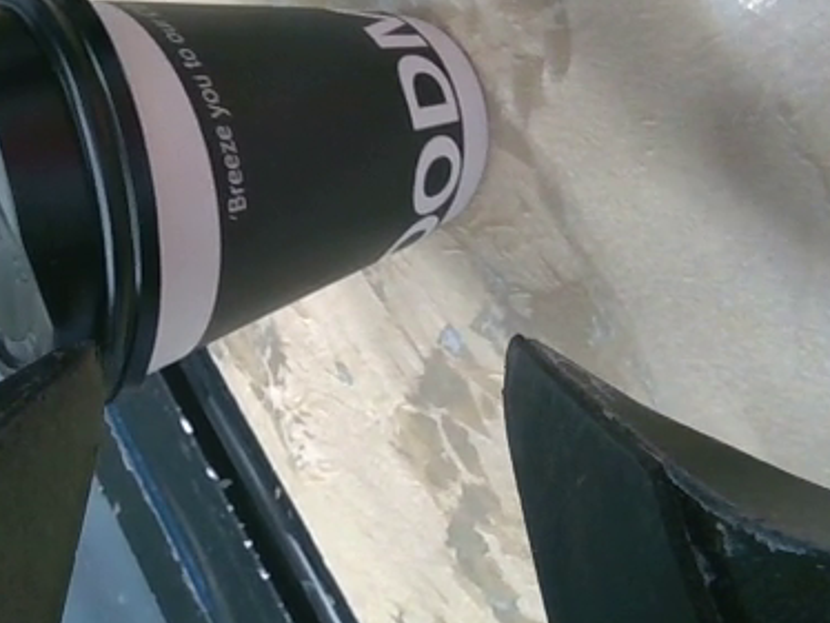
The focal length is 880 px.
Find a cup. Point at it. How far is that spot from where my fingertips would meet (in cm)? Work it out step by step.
Where the fingertips would meet: at (299, 358), depth: about 14.9 cm
Cup: at (189, 167), depth: about 15.5 cm
Ahead = object depth - fingertip depth = 15.5 - 14.9 = 0.6 cm
Right of the fingertips: about -2.0 cm
Down from the fingertips: about -3.3 cm
Distance = sqrt(ahead^2 + right^2 + down^2) = sqrt(0.6^2 + (-2.0)^2 + (-3.3)^2) = 3.9 cm
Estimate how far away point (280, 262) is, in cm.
17.7
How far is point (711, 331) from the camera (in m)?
0.19
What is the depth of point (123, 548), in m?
0.47
